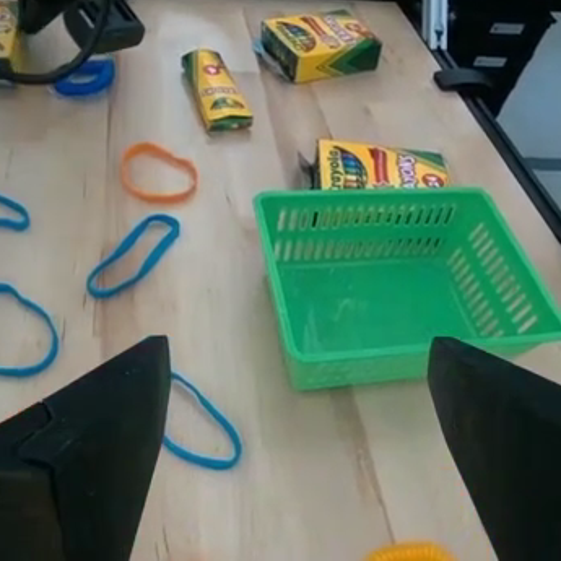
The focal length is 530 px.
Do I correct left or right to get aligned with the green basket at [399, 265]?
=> Right
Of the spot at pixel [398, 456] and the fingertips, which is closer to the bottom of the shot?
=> The spot at pixel [398, 456]
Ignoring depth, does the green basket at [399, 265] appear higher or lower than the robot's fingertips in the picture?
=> Higher
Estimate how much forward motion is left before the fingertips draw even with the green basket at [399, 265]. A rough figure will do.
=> ~10 in
